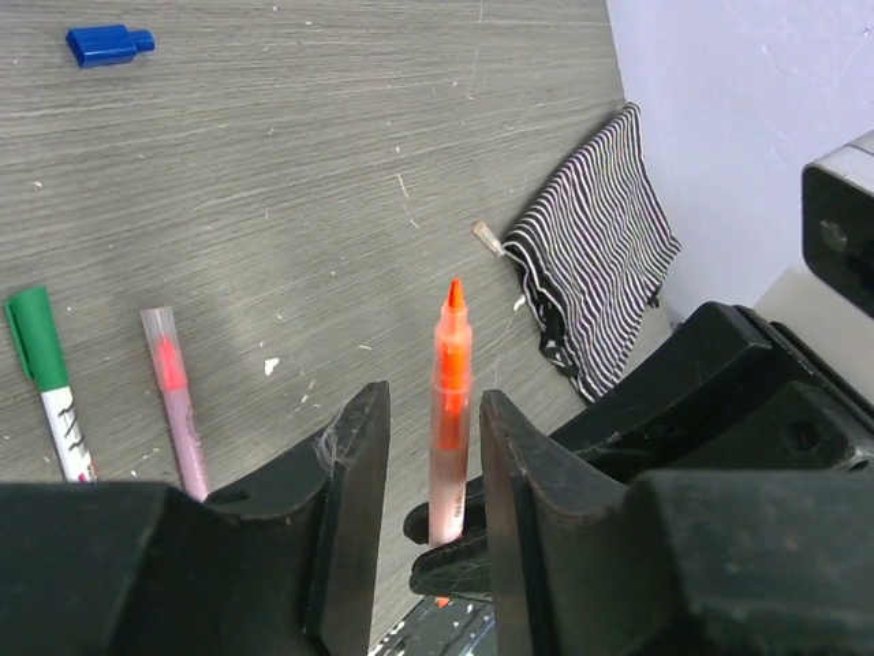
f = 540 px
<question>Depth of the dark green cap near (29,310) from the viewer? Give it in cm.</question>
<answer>20.9 centimeters.</answer>
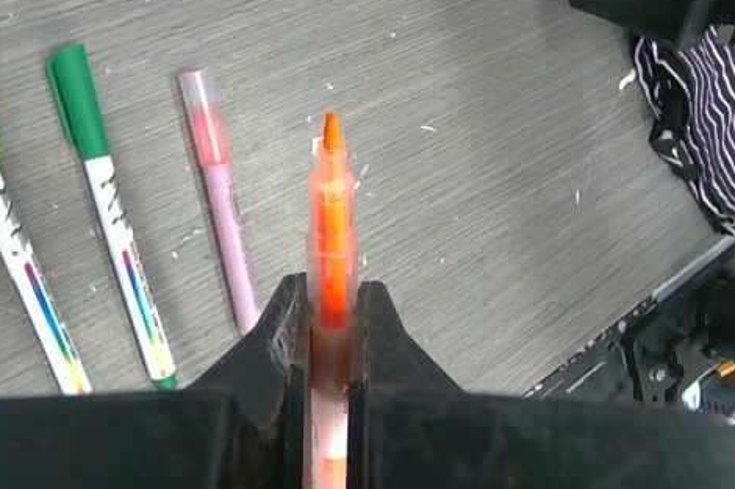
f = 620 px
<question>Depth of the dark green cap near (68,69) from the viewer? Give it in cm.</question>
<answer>22.1 centimeters.</answer>
